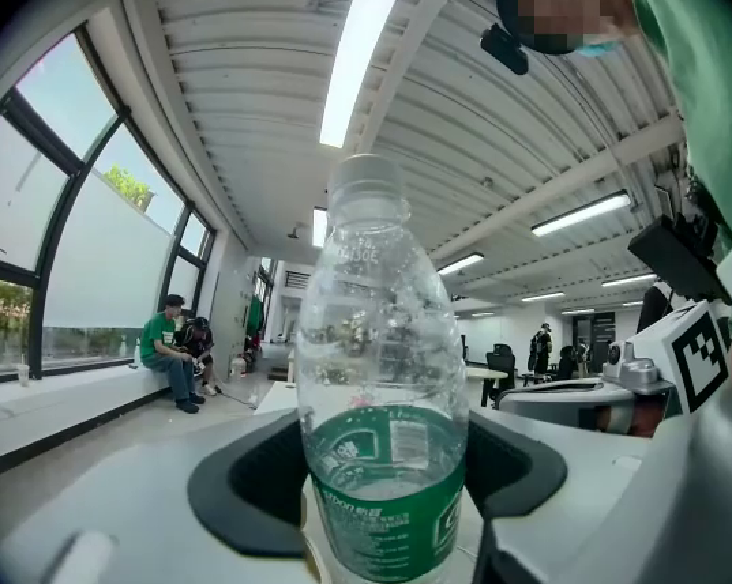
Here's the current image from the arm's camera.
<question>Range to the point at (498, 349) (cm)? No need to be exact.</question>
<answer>It's 258cm away.</answer>
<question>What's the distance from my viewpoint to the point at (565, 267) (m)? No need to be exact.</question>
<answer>3.17m, roughly.</answer>
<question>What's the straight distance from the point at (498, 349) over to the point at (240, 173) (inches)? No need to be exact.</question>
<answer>They're about 168in apart.</answer>
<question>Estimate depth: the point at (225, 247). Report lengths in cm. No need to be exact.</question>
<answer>Approximately 325cm.</answer>
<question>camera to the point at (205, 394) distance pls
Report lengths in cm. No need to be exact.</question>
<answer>Estimated at 217cm.</answer>
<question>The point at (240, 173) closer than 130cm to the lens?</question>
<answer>No.</answer>
